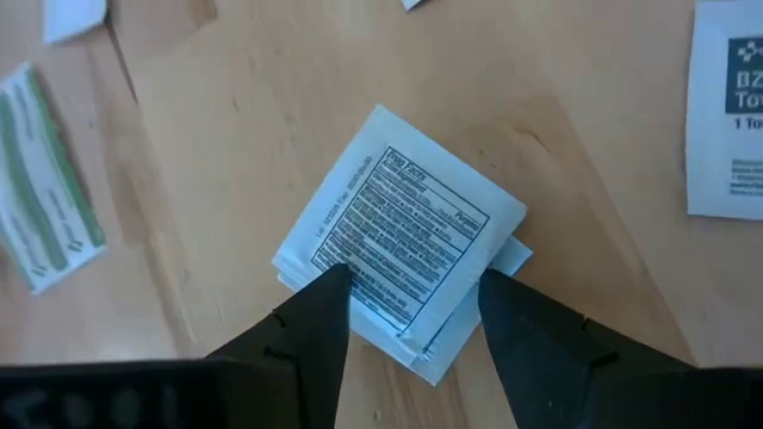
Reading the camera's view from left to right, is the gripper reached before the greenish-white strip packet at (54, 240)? No.
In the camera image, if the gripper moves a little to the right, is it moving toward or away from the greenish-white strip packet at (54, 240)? Away from.
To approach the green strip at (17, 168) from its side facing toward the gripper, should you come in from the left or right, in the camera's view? Right.
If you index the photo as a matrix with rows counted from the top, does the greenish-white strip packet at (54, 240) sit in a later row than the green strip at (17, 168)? Yes.
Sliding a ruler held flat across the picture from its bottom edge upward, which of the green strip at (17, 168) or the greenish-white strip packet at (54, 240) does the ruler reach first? The greenish-white strip packet.
